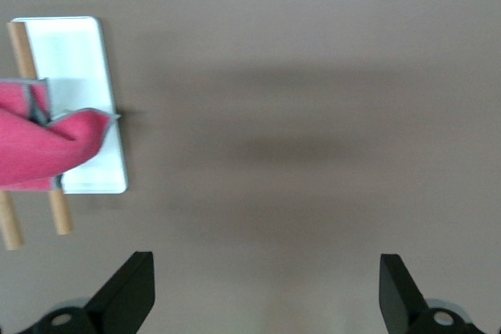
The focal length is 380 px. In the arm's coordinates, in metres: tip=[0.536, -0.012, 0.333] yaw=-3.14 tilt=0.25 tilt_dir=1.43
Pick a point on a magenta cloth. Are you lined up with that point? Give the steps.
Magenta cloth: at (24, 139)
Where the gripper would land: (293, 76)
Error right in the image ≈ -0.254 m
Error up in the image ≈ -0.025 m
Image right, in the arm's axes = (cos(yaw), sin(yaw)) = (cos(-3.14), sin(-3.14)) = (-1.000, -0.002)
Image up, in the arm's axes = (-sin(yaw), cos(yaw)) = (0.002, -1.000)
Move = error right · image right + error up · image up = -0.254 · (-1.000, -0.002) + (-0.025) · (0.002, -1.000) = (0.254, 0.026) m
New position = tip + move = (0.536, -0.012) + (0.254, 0.026) = (0.790, 0.014) m
Distance to move = √(0.254² + 0.026²) = 0.255 m
Lined up (within 0.02 m)? 0.255 ≥ 0.02, so no
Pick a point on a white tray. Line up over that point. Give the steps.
White tray: at (78, 67)
Where the gripper would land: (293, 76)
Error right in the image ≈ -0.275 m
Error up in the image ≈ 0.015 m
Image right, in the arm's axes = (cos(yaw), sin(yaw)) = (cos(-3.14), sin(-3.14)) = (-1.000, -0.002)
Image up, in the arm's axes = (-sin(yaw), cos(yaw)) = (0.002, -1.000)
Move = error right · image right + error up · image up = -0.275 · (-1.000, -0.002) + 0.015 · (0.002, -1.000) = (0.275, -0.014) m
New position = tip + move = (0.536, -0.012) + (0.275, -0.014) = (0.811, -0.026) m
Distance to move = √(0.275² + (-0.014)²) = 0.275 m
Lined up before moving (within 0.02 m)? 0.275 ≥ 0.02, so no
